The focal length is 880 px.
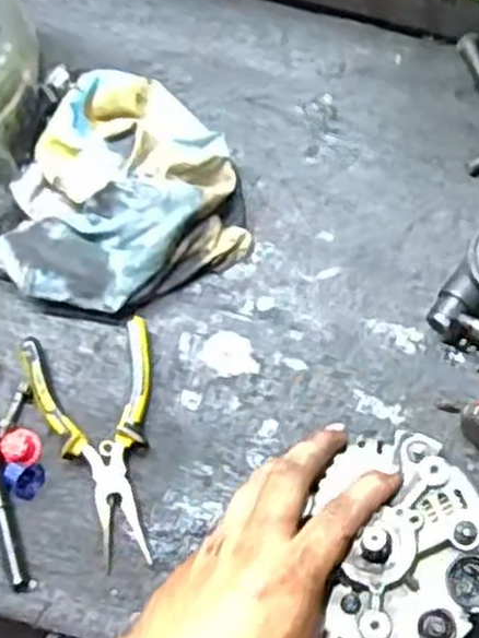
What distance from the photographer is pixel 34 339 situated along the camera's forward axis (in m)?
0.73

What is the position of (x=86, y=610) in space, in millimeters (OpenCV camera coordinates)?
(-117, 224, 674)

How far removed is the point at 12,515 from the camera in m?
0.70

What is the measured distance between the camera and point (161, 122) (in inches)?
31.63

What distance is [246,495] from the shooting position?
1.613 ft

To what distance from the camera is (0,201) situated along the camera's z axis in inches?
30.94

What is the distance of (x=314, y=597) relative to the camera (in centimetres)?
44.4

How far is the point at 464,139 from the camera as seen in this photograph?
2.543 feet

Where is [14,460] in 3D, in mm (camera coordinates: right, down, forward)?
(-173, 112, 702)

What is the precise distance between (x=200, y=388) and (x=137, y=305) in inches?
3.44

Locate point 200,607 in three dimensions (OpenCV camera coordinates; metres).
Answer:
(-0.020, 0.149, 0.444)

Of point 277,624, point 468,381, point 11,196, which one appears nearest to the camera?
point 277,624

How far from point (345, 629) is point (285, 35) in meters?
0.57

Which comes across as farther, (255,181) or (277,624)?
(255,181)

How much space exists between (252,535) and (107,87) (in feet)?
1.51

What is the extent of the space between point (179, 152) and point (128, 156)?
0.04 m

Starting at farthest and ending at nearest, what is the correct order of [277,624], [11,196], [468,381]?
[11,196] > [468,381] > [277,624]

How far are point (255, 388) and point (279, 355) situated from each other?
34 millimetres

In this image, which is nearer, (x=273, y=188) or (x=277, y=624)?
(x=277, y=624)

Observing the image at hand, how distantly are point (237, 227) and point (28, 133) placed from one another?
19.4 cm

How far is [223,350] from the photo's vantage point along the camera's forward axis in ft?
2.39

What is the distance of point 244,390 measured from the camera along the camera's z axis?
716 mm

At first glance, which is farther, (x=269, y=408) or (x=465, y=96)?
(x=465, y=96)
